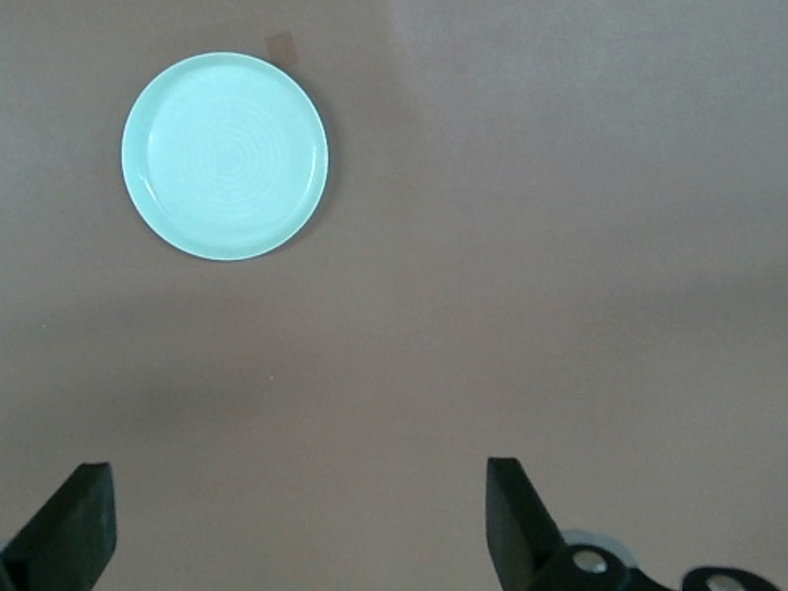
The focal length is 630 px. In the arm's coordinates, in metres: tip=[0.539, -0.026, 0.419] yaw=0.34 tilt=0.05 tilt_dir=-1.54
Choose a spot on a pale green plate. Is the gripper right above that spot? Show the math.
Pale green plate: at (225, 156)
Spot straight below the gripper: (339, 240)
Offset right in the picture ~ -0.102 m
Offset up in the picture ~ 0.078 m
Picture right, in the arm's axes = (cos(yaw), sin(yaw)) = (cos(0.34), sin(0.34)) = (0.943, 0.333)
Picture up, in the arm's axes = (-sin(yaw), cos(yaw)) = (-0.333, 0.943)
Move = offset right * picture right + offset up * picture up = -0.102 * (0.943, 0.333) + 0.078 * (-0.333, 0.943) = (-0.122, 0.040) m
Target = tip + move = (0.539, -0.026) + (-0.122, 0.040) = (0.417, 0.014) m
Distance to move = sqrt((-0.122)**2 + 0.040**2) = 0.128 m
Lined up (within 0.02 m)? 0.128 >= 0.02, so no
